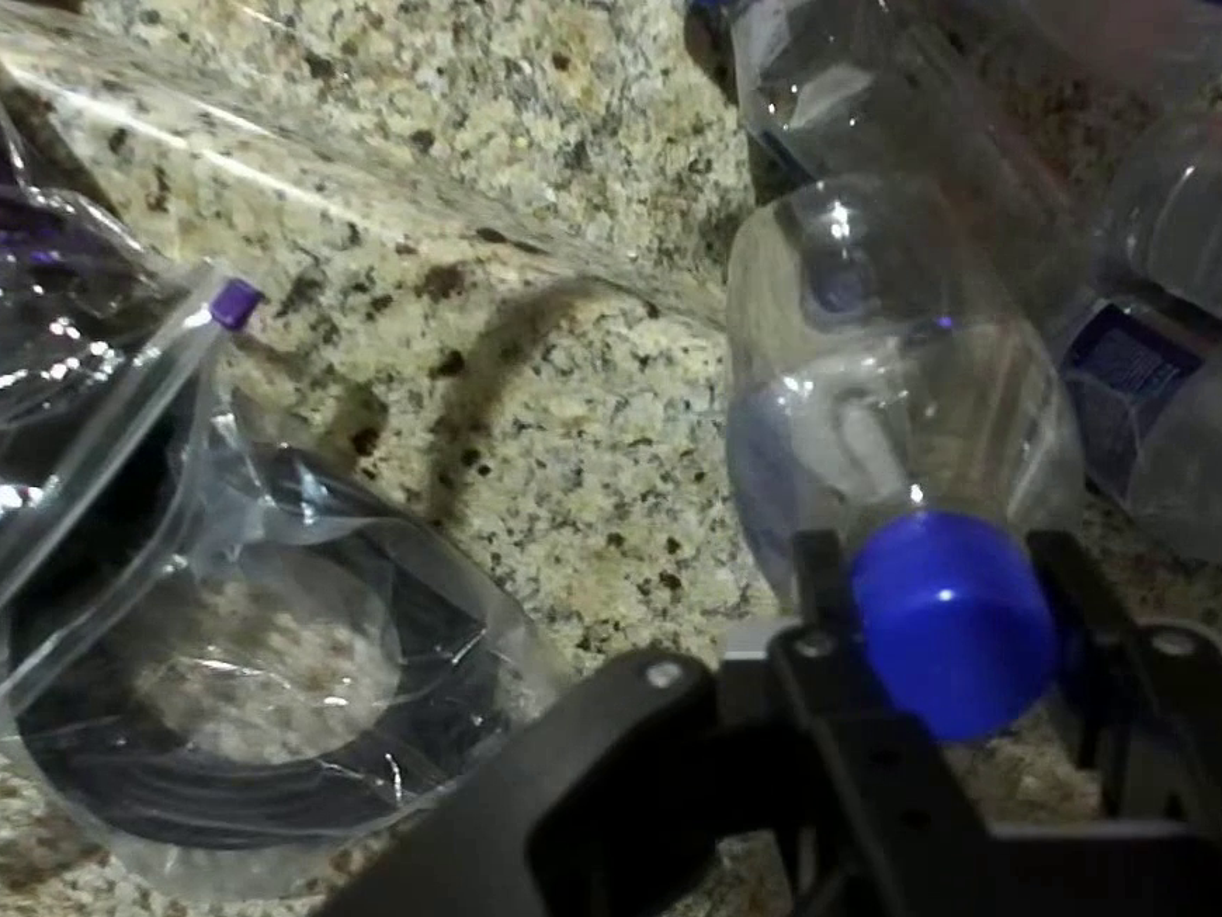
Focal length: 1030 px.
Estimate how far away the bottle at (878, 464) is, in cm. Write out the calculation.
Actual size ≈ 6.1 cm
Edges: (737, 503), (1069, 412)
Size in pixels = √((1069 − 737)² + (503 − 412)²) = 344 px
Distance = focal length × actual size / size in pixels = 1030 × 6.1 / 344 = 18.3 cm
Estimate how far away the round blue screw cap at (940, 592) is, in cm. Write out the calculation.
Actual size ≈ 3.4 cm
Edges: (906, 516), (1000, 728)
Size in pixels = √((1000 − 906)² + (728 − 516)²) = 232 px
Distance = focal length × actual size / size in pixels = 1030 × 3.4 / 232 = 15.1 cm
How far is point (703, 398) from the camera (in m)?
0.300
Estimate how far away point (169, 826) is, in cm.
30.4
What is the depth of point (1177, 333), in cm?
32.5
